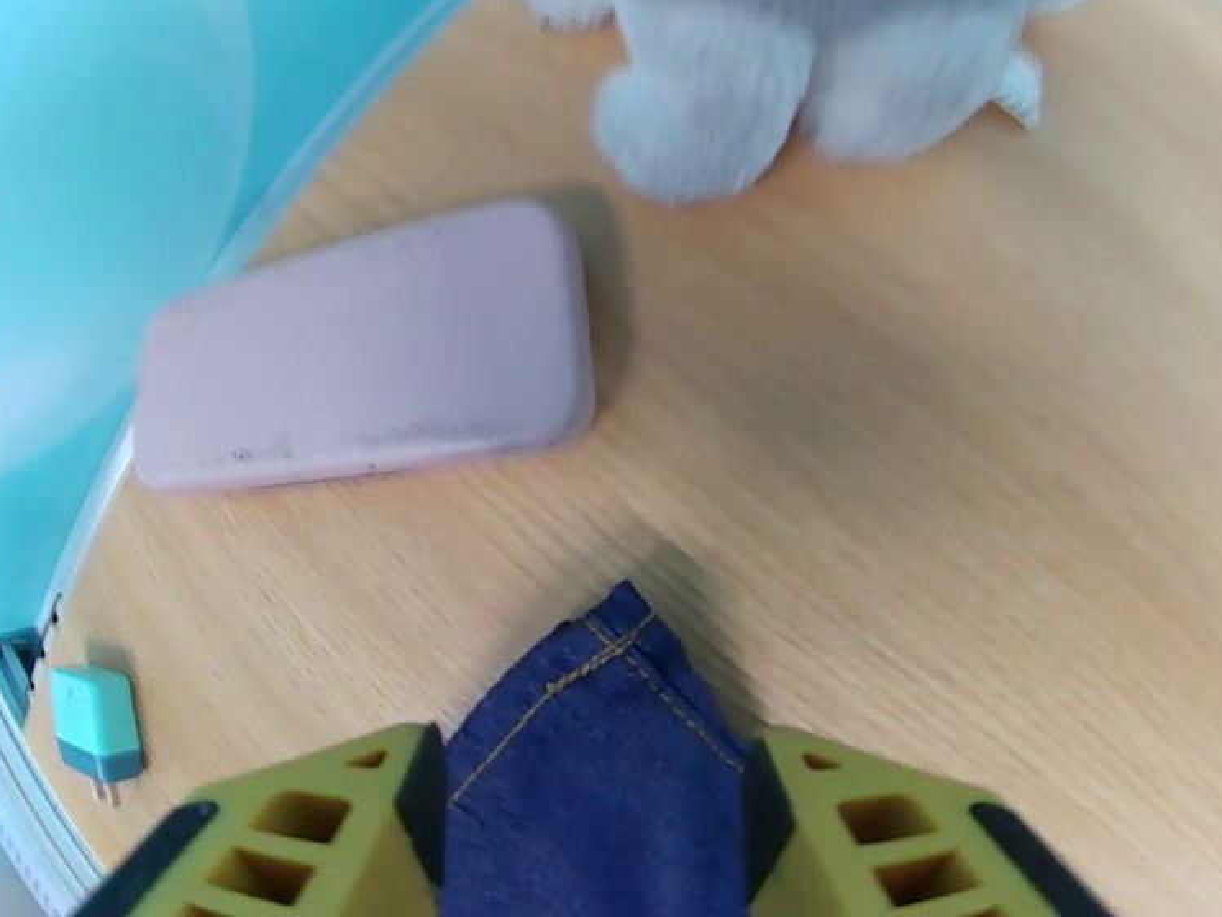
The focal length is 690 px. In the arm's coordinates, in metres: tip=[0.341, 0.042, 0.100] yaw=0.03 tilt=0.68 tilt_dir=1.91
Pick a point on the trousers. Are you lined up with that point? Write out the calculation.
Trousers: pixel (597, 725)
Where the gripper would land if it went straight down: (687, 656)
Error right in the image ~ -0.025 m
Error up in the image ~ -0.020 m
Image right, in the arm's axes = (cos(yaw), sin(yaw)) = (cos(0.03), sin(0.03)) = (1.000, 0.030)
Image up, in the arm's axes = (-sin(yaw), cos(yaw)) = (-0.030, 1.000)
Move = error right * image right + error up * image up = -0.025 * (1.000, 0.030) + (-0.020) * (-0.030, 1.000) = (-0.024, -0.021) m
Target = tip + move = (0.341, 0.042) + (-0.024, -0.021) = (0.317, 0.021) m
Length of the move = sqrt((-0.024)**2 + (-0.021)**2) = 0.032 m
Lined up (within 0.02 m)? 0.032 >= 0.02, so no
